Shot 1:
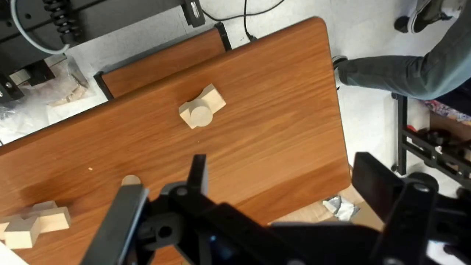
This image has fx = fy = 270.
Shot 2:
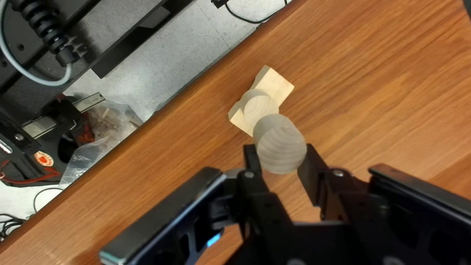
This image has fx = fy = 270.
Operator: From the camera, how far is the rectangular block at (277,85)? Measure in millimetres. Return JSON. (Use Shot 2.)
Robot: {"value_mm": 241}
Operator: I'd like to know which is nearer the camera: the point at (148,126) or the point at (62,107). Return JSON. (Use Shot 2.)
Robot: {"value": "point at (148,126)"}
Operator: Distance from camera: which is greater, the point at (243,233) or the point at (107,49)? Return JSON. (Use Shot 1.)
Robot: {"value": "point at (107,49)"}
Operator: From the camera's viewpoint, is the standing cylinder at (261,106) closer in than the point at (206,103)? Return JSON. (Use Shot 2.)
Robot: {"value": true}
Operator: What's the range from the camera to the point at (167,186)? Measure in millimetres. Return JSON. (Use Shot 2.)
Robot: {"value_mm": 297}
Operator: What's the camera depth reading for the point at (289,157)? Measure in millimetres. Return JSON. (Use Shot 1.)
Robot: {"value_mm": 473}
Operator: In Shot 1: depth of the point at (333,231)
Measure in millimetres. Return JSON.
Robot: {"value_mm": 91}
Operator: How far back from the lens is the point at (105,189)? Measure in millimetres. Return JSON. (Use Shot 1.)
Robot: {"value_mm": 427}
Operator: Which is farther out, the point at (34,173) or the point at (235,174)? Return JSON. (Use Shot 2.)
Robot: {"value": "point at (34,173)"}
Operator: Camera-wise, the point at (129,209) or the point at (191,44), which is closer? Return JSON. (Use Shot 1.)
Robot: {"value": "point at (129,209)"}
